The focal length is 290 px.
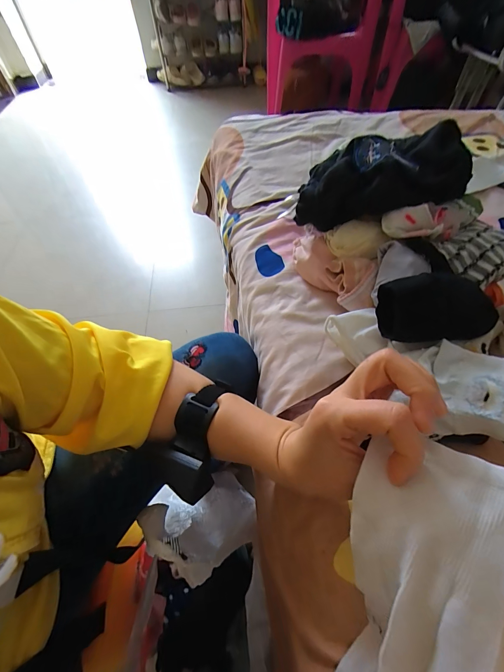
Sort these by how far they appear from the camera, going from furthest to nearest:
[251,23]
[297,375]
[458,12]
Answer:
1. [251,23]
2. [458,12]
3. [297,375]

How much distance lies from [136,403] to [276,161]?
543mm

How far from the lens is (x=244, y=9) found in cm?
165.2

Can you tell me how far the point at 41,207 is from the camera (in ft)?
4.59

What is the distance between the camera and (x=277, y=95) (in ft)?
5.35

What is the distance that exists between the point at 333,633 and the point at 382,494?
0.14 m

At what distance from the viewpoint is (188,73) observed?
1923 millimetres

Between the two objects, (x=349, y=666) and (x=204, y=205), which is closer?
(x=349, y=666)

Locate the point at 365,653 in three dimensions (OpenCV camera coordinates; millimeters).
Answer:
(79, 222, 203)

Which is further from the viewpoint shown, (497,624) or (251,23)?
(251,23)

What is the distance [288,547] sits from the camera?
0.27m

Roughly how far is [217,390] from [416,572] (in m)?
0.20

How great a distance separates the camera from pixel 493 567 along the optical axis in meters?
0.14

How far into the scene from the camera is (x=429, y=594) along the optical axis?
0.484ft

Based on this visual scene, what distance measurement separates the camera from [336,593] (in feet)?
0.75

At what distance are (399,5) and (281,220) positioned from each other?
1.74m

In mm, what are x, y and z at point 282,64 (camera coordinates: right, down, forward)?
(153, -1374, 1467)

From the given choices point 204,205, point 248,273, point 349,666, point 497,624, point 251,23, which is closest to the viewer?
point 497,624

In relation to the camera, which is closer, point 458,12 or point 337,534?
point 337,534

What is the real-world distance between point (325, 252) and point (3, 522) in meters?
0.40

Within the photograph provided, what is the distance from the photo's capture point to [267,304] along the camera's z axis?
39.7cm

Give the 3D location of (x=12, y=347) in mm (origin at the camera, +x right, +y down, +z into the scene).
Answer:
(-172, 8, 209)

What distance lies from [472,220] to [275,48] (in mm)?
1710
